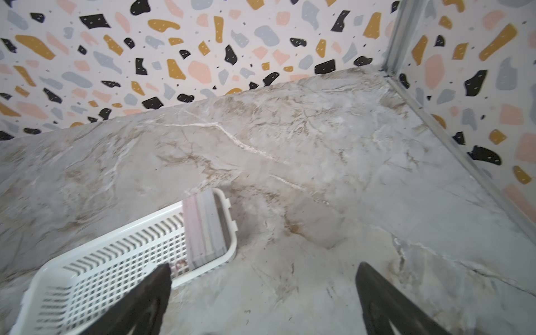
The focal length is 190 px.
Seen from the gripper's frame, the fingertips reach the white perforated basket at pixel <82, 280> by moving two hundred seventy-two millimetres to the left, one hundred seventy-nine millimetres down and one hundred fourteen millimetres forward.
